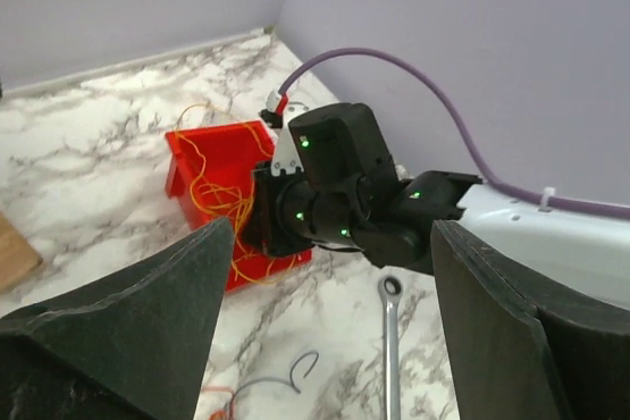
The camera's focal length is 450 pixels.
Query: Is the wooden board at column 14, row 259 leftward or rightward of the gripper?
Result: Left for the wooden board at column 14, row 259.
